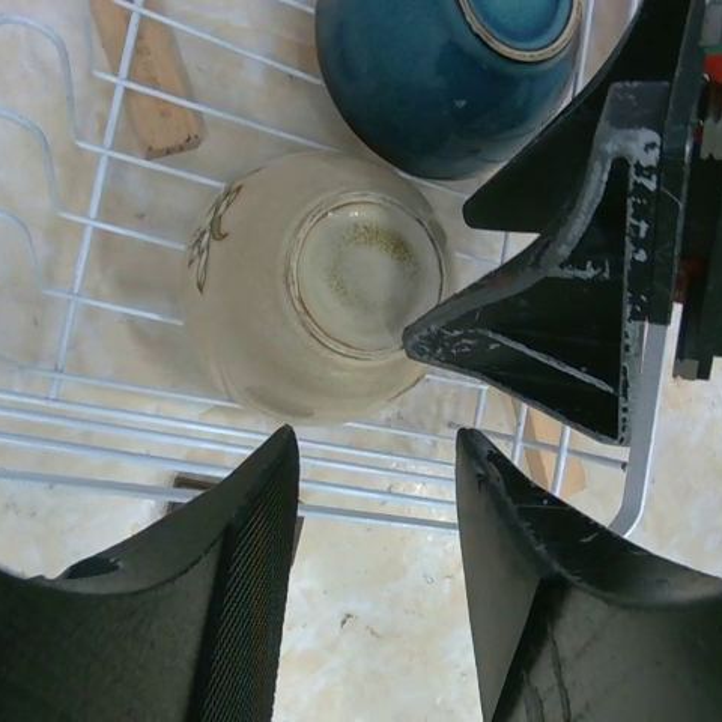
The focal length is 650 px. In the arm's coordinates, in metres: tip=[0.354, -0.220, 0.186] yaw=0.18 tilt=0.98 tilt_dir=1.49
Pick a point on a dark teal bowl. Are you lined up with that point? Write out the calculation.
Dark teal bowl: pixel (448, 71)
Going straight down, the gripper lands at: (246, 421)
Error right in the image ≈ 0.060 m
Error up in the image ≈ 0.139 m
Image right, in the arm's axes = (cos(yaw), sin(yaw)) = (cos(0.18), sin(0.18)) = (0.984, 0.179)
Image up, in the arm's axes = (-sin(yaw), cos(yaw)) = (-0.179, 0.984)
Move = error right × image right + error up × image up = 0.060 × (0.984, 0.179) + 0.139 × (-0.179, 0.984) = (0.034, 0.148) m
New position = tip + move = (0.354, -0.220) + (0.034, 0.148) = (0.388, -0.072) m
Length of the move = √(0.034² + 0.148²) = 0.152 m
Lined up (within 0.02 m)? 0.152 ≥ 0.02, so no
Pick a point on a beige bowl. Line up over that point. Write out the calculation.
Beige bowl: pixel (316, 256)
Going straight down, the gripper lands at: (246, 421)
Error right in the image ≈ 0.007 m
Error up in the image ≈ 0.059 m
Image right, in the arm's axes = (cos(yaw), sin(yaw)) = (cos(0.18), sin(0.18)) = (0.984, 0.179)
Image up, in the arm's axes = (-sin(yaw), cos(yaw)) = (-0.179, 0.984)
Move = error right × image right + error up × image up = 0.007 × (0.984, 0.179) + 0.059 × (-0.179, 0.984) = (-0.004, 0.059) m
New position = tip + move = (0.354, -0.220) + (-0.004, 0.059) = (0.350, -0.161) m
Length of the move = √((-0.004)² + 0.059²) = 0.059 m
Lined up before the move (within 0.02 m)? 0.059 ≥ 0.02, so no
